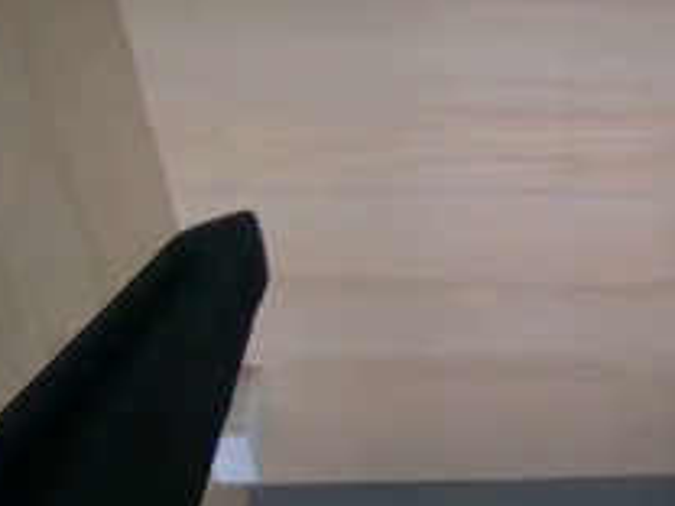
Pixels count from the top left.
Operator: Tell me how far into the scene the spot at pixel (436, 63) sits, measured from the camera.
Robot: 0.828 m
Operator: What's the camera depth reading for the spot at pixel (47, 180)?
Robot: 0.702 m
Operator: how far is it the spot at pixel (147, 342) to the spot at pixel (329, 231)
Robot: 0.854 m
Operator: How far back from the lens is the spot at pixel (439, 416)?
Robot: 1.133 m
Operator: Say which is nearer to the lens: the spot at pixel (391, 118) or the spot at pixel (147, 342).
Robot: The spot at pixel (147, 342)
Operator: Could you estimate how far the spot at pixel (329, 231) is from the camera?
Robot: 0.959 m
Operator: how far is it the spot at pixel (47, 180) to the spot at pixel (391, 118)
Robot: 0.275 m
Operator: What's the range from the camera to the spot at pixel (426, 504)?
Robot: 1.206 m
